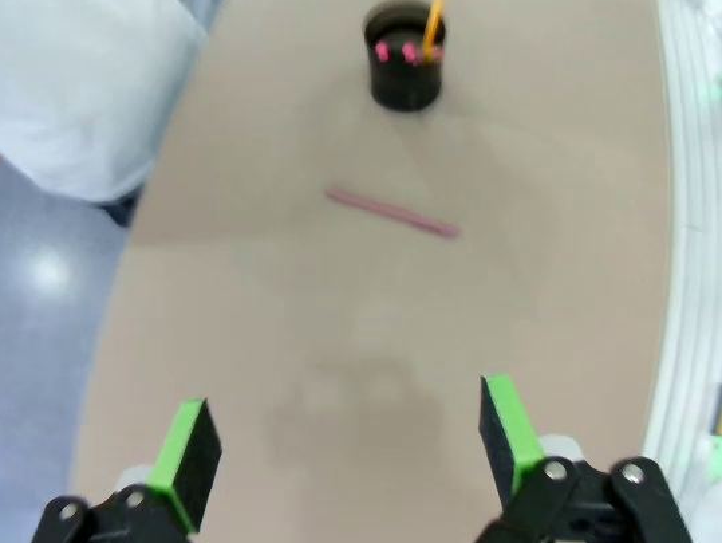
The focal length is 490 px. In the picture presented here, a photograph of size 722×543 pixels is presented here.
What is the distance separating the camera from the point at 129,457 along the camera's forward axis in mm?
469

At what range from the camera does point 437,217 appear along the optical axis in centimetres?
49.5

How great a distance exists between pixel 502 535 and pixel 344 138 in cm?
48.7

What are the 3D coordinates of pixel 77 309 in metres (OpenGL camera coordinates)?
(-1.017, -0.140, -1.539)

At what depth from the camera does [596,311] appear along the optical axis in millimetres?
460

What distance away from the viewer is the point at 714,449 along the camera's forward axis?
0.524m

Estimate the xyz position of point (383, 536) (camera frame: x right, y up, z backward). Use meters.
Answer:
(0.025, -0.264, -0.435)

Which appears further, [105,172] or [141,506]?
[105,172]

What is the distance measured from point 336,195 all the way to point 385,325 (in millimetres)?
145

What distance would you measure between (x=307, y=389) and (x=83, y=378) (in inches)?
54.98

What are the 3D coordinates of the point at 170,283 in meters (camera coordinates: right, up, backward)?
(-0.208, -0.014, -0.505)

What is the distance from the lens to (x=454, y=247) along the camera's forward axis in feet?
1.599

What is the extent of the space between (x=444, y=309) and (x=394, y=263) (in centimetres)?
6.8

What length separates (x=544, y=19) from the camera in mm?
536

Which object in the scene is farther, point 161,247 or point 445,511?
point 161,247

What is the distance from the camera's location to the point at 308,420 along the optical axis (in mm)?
465

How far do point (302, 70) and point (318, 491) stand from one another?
1.545 ft

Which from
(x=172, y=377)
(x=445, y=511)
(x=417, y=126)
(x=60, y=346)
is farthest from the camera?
(x=60, y=346)

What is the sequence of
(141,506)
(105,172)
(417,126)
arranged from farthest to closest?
(105,172)
(417,126)
(141,506)

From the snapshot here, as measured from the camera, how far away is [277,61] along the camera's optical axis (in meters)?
0.553

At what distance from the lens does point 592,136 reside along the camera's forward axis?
19.62 inches

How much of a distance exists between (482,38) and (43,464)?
1902mm

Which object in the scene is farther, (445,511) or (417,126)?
(417,126)
